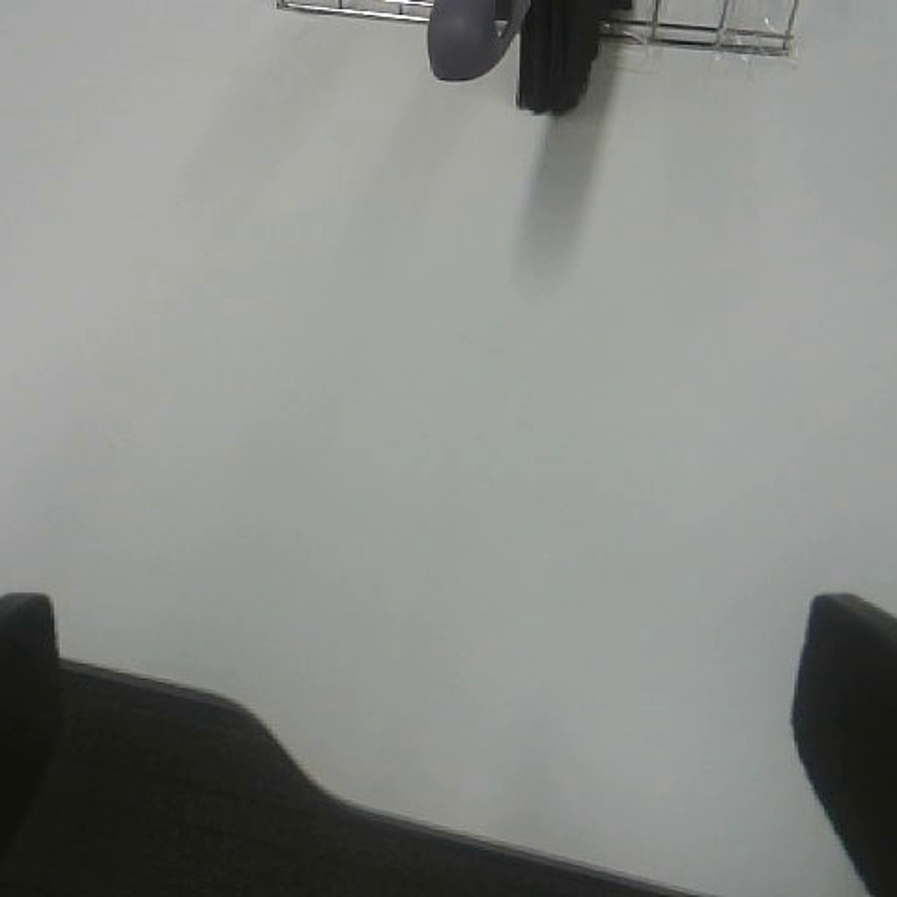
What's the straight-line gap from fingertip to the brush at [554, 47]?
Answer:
About 43.0 cm
